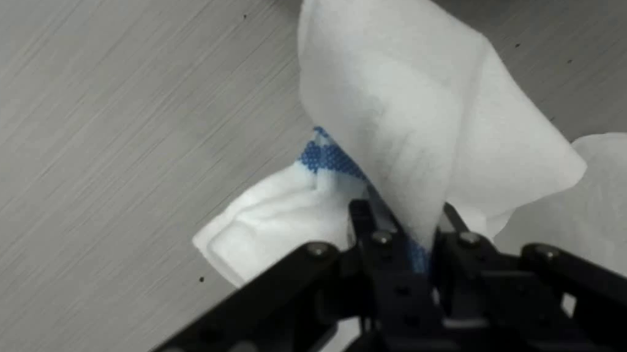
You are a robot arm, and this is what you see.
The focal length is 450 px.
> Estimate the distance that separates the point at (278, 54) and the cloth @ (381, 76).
18.3 cm
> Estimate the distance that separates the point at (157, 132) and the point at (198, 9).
9.4 cm
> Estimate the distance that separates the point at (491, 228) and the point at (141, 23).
24.9 cm
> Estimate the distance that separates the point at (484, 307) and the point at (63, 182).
32.8 cm
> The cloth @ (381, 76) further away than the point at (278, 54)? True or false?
false
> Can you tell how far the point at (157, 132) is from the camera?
33.0 cm
